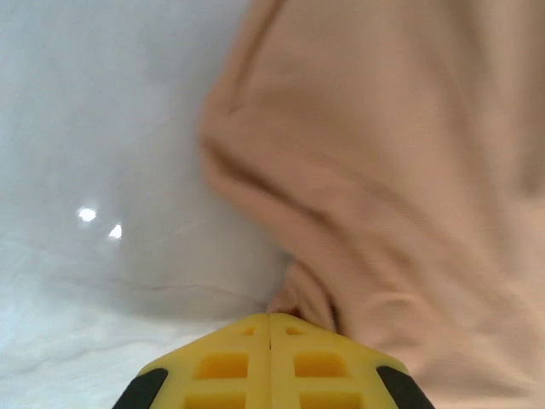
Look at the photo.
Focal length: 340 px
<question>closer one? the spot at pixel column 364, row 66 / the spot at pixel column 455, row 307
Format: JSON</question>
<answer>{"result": "spot at pixel column 364, row 66"}</answer>
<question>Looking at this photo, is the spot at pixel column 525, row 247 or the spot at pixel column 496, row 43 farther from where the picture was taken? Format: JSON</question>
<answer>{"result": "spot at pixel column 525, row 247"}</answer>
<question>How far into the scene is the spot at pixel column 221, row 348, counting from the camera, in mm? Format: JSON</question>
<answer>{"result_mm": 71}</answer>
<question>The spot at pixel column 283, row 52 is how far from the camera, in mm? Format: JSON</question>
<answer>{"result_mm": 75}</answer>
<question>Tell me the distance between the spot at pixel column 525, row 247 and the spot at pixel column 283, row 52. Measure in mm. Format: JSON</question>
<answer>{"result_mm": 96}</answer>
